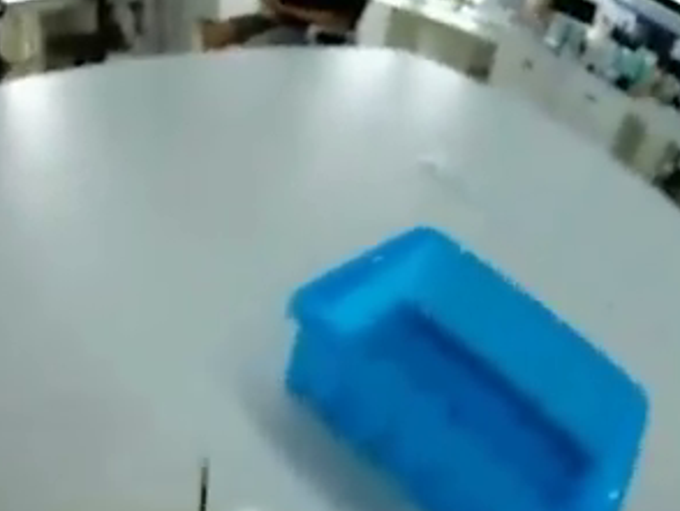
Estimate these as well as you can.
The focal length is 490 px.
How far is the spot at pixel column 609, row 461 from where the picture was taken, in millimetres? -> 207 mm
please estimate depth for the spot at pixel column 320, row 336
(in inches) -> 8.2 in
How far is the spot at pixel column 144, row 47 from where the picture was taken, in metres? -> 2.085 m
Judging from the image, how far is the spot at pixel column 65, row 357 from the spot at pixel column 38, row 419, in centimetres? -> 4.1 cm
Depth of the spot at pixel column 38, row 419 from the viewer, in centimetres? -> 18.2 cm
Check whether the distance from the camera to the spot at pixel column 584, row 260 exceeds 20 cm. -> yes
